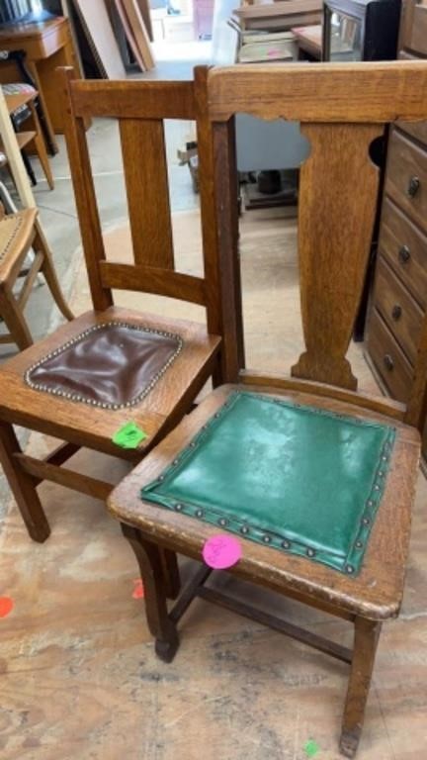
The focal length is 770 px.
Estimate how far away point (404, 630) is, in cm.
143.9
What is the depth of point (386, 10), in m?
1.713
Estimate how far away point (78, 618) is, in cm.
151.1
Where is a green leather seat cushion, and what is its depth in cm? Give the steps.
Position in the image: (284, 478)
Edge pixels: (171, 464), (383, 490)
Size in pixels = √((383 − 171)² + (490 − 464)²) = 214 px
Physical size ≈ 33.0 cm
Depth = focal length × physical size ÷ size in pixels = 770 × 33.0 ÷ 214 = 118.7 cm
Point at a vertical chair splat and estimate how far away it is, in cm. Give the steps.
Position in the image: (333, 244)
Edge pixels: (323, 381), (343, 124)
Size in pixels = √((343 − 323)² + (381 − 124)²) = 258 px
Physical size ≈ 41.9 cm
Depth = focal length × physical size ÷ size in pixels = 770 × 41.9 ÷ 258 = 125.1 cm
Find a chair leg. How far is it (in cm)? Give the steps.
Position in the image: (359, 684)
Edge pixels: (347, 756), (369, 620)
Size in pixels = √((369 − 347)² + (756 − 620)²) = 138 px
Physical size ≈ 20.9 cm
Depth = focal length × physical size ÷ size in pixels = 770 × 20.9 ÷ 138 = 116.6 cm
